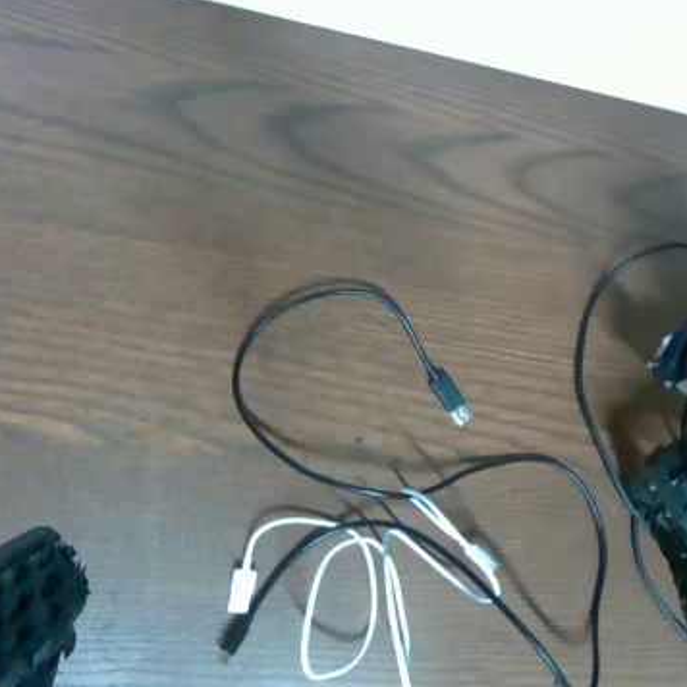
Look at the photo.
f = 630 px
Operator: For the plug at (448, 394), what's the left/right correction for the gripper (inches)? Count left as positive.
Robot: -1.8
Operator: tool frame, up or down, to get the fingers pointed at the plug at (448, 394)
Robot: down
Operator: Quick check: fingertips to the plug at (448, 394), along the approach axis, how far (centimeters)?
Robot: 33.3
